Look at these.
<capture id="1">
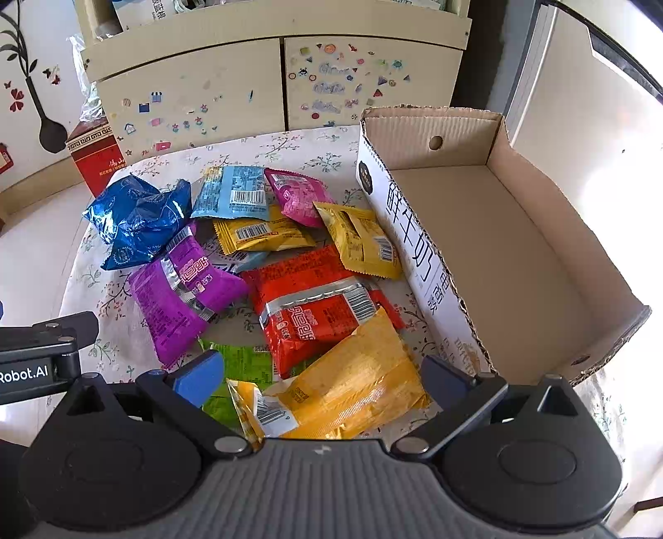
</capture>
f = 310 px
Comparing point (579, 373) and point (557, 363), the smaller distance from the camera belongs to point (579, 373).
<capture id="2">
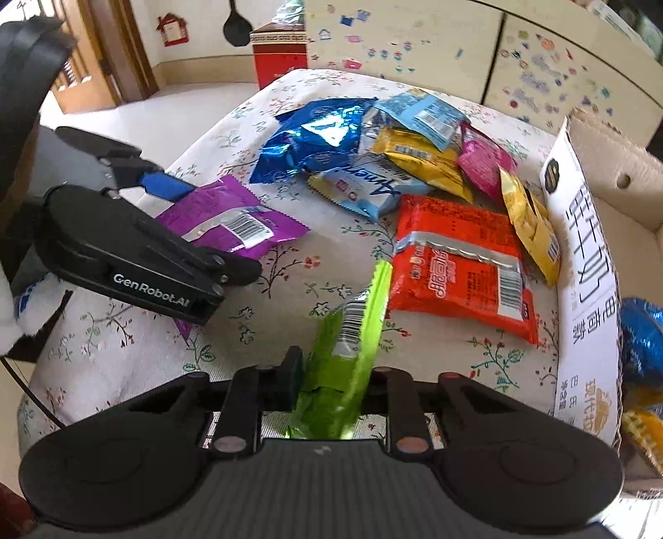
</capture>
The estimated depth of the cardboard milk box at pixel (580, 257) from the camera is 150 millimeters.
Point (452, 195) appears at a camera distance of 214 millimeters.
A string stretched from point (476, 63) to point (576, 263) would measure 301 millimeters.
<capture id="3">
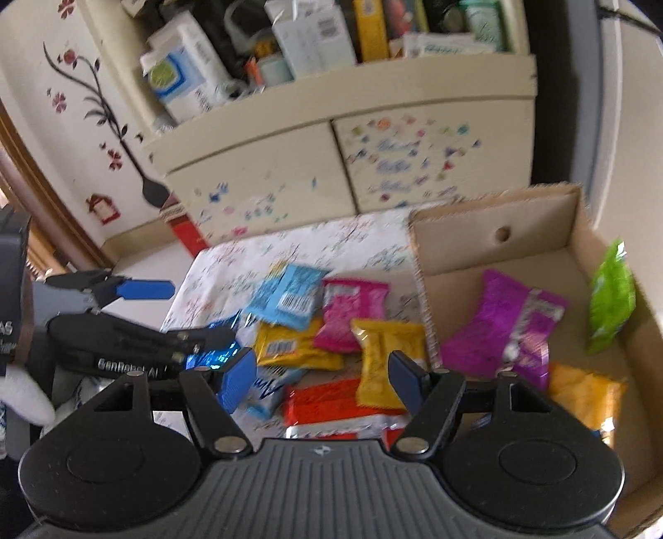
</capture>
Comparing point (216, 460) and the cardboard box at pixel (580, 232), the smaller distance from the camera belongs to point (216, 460).
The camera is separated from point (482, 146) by 334 millimeters.
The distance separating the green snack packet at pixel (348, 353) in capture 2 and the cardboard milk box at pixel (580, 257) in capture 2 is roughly 174 millimeters.
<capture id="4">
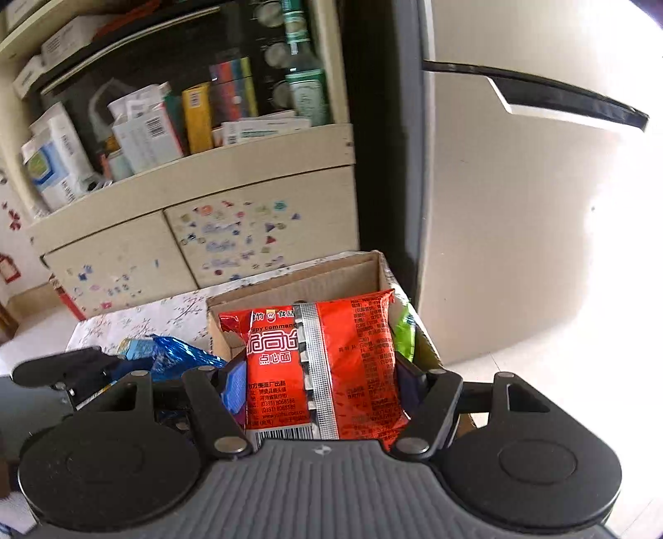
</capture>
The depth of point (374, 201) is 528 millimeters.
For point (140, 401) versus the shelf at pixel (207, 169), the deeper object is the shelf at pixel (207, 169).
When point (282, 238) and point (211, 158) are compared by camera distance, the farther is point (282, 238).
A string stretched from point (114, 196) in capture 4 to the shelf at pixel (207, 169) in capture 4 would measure 145 millimeters.
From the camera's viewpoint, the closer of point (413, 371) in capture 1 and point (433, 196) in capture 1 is point (413, 371) in capture 1.
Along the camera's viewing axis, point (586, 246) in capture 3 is 228 millimeters out.
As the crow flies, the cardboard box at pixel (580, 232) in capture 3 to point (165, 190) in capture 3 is 1179 millimeters.
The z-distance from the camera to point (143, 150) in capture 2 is 781 millimeters.
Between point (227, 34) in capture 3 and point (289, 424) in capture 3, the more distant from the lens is point (227, 34) in capture 3.
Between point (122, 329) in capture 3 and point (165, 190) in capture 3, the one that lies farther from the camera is point (165, 190) in capture 3.
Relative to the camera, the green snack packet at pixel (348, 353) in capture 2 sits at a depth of 101 millimeters.
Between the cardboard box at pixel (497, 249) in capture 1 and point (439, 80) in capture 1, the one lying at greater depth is point (439, 80) in capture 1.
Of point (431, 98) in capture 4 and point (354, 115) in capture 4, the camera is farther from point (354, 115) in capture 4.
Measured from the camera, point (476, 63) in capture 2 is 286 millimeters away.
